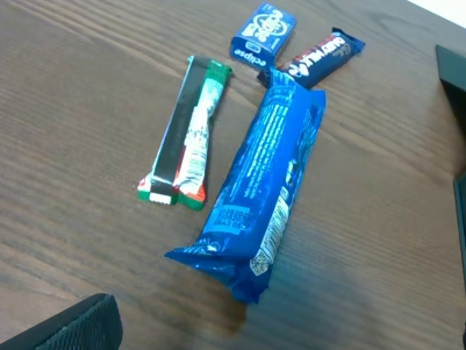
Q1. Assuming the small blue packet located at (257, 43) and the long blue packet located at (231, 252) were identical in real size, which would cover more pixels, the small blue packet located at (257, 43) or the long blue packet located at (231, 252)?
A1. the long blue packet

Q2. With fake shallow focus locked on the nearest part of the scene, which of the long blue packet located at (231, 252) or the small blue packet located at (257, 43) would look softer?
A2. the small blue packet

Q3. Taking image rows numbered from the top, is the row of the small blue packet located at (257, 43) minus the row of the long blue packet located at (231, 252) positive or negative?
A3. negative

